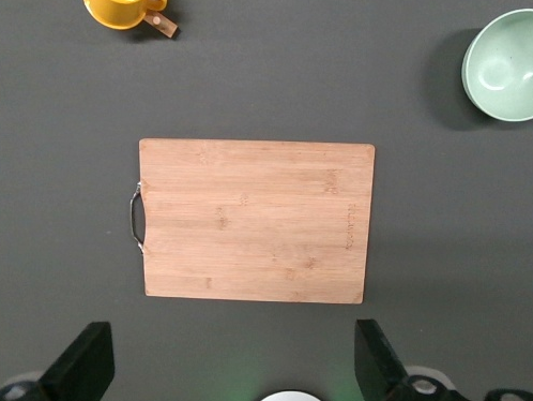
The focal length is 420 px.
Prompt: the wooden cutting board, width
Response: 0.328 m

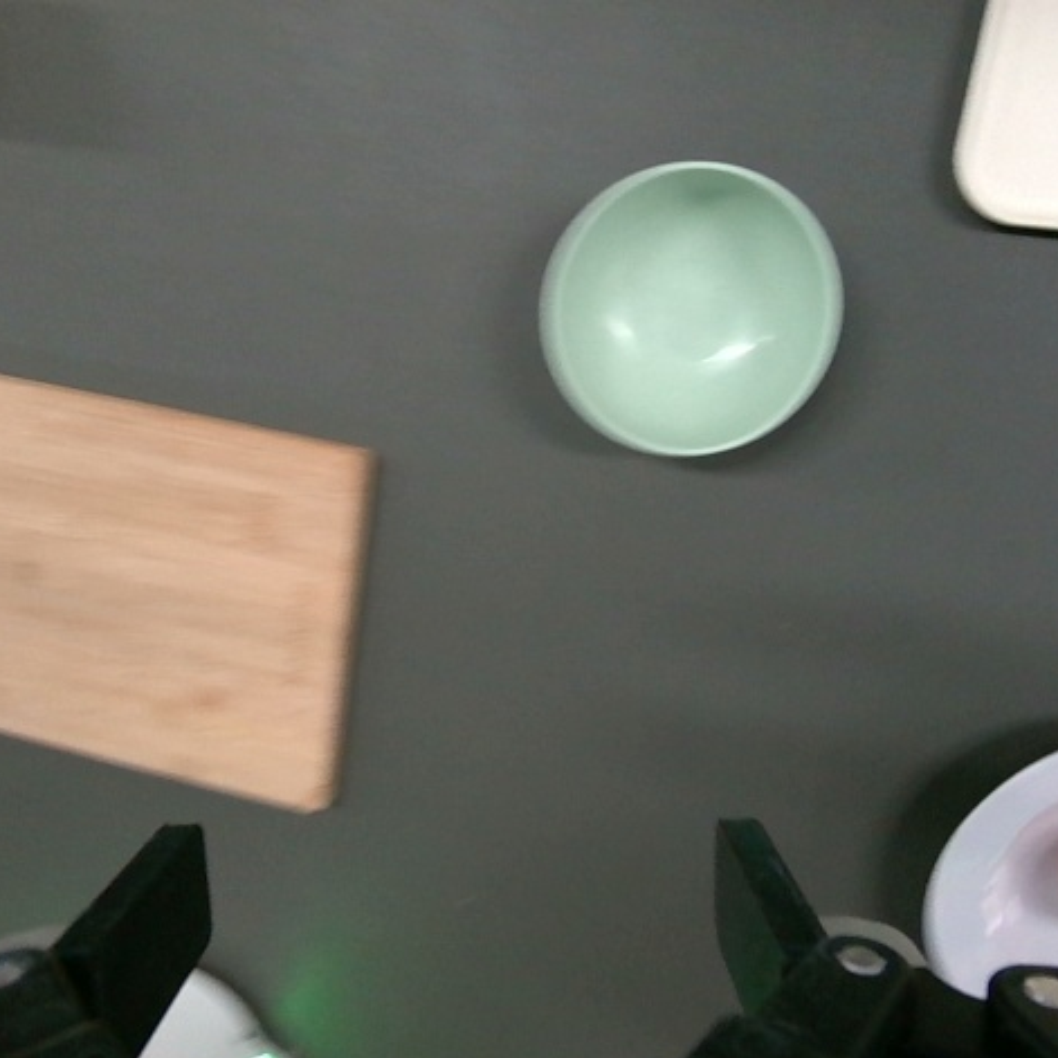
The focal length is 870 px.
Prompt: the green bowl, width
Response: 0.142 m

